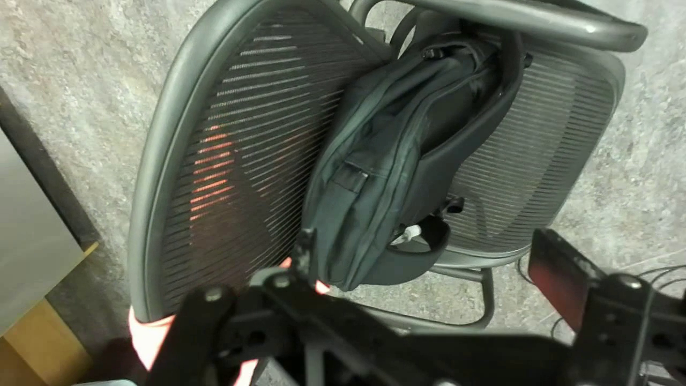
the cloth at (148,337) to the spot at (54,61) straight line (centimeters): 139.0
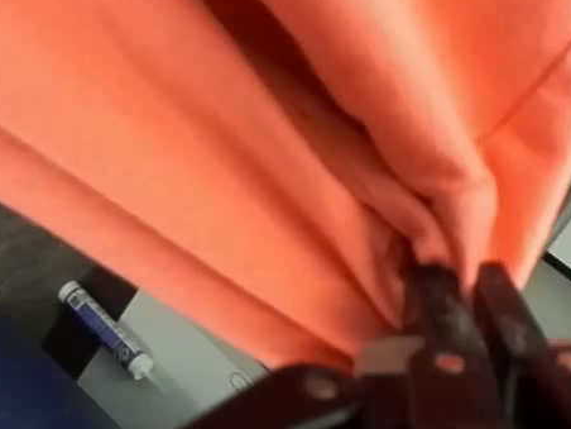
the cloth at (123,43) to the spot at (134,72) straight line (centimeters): 0.5
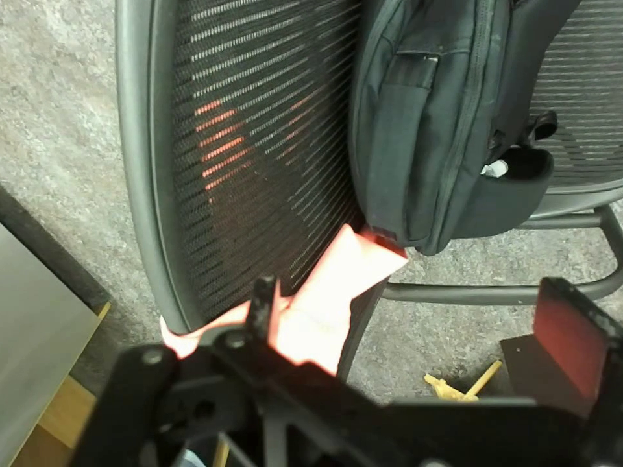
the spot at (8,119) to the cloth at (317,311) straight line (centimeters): 139.1
